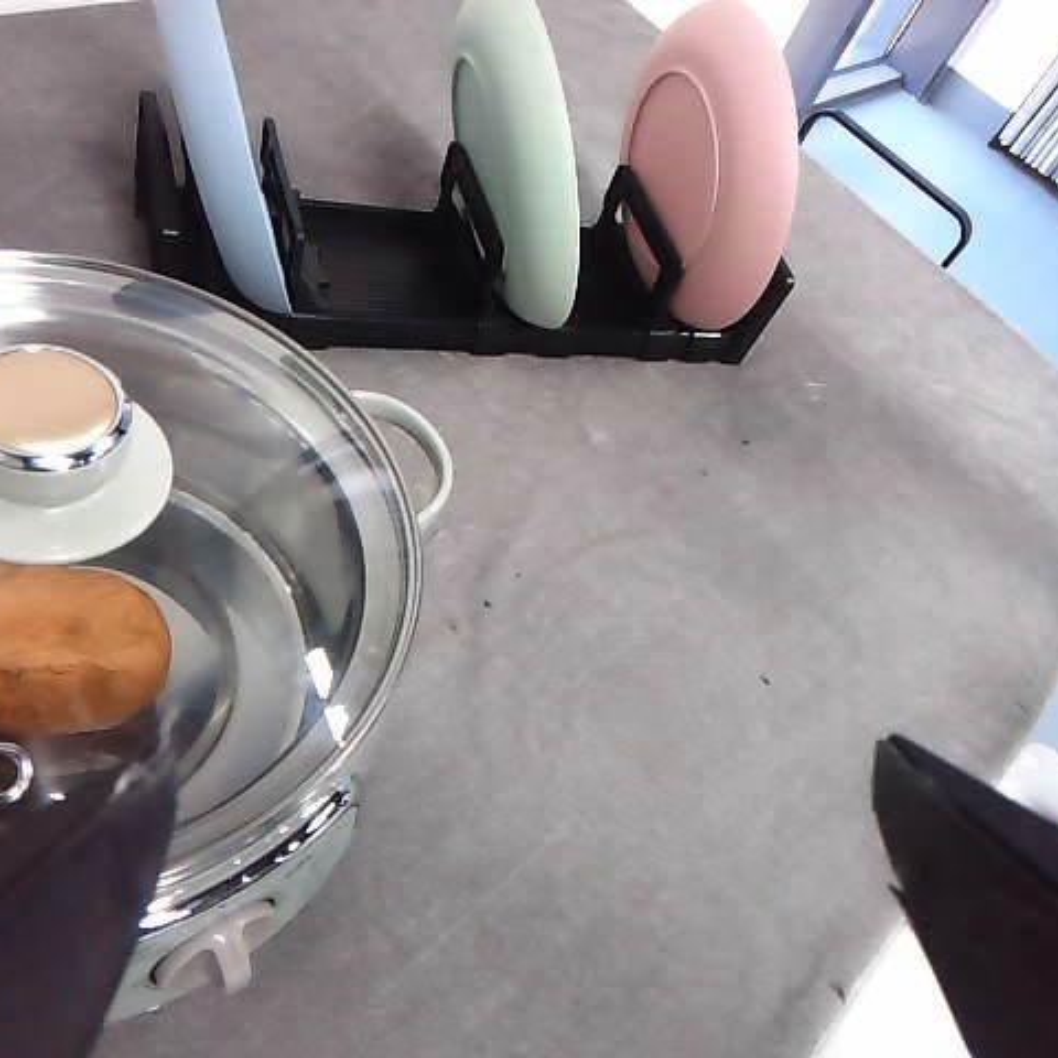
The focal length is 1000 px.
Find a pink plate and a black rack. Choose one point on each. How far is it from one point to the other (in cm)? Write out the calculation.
Pink plate: at (713, 120), depth ≈ 58.8 cm
Black rack: at (380, 276), depth ≈ 65.5 cm
Gap across the image ≈ 21.9 cm
Depth gap = 65.5 - 58.8 = 6.7 cm
Straight-line distance = √(gap across the image² + depth gap²) = √(21.9² + 6.7²) = 22.9 cm
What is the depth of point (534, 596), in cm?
54.7
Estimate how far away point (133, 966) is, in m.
0.290
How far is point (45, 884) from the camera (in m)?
0.081
